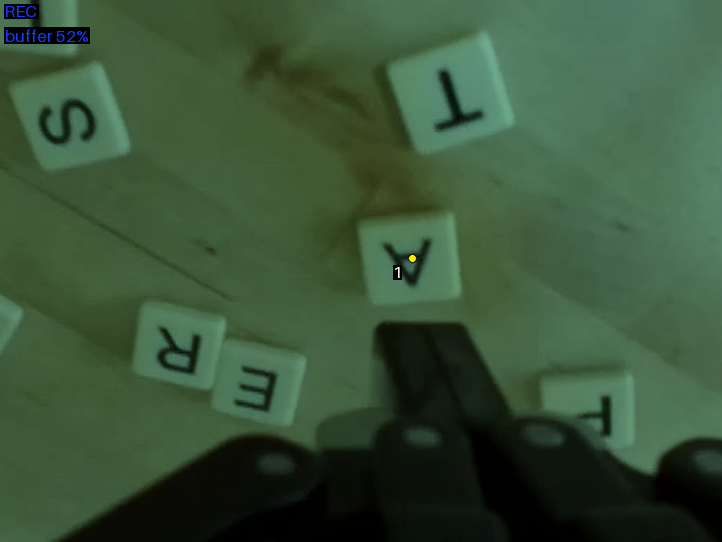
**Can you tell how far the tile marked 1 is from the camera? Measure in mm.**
about 208 mm

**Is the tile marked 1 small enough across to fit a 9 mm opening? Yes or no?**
no

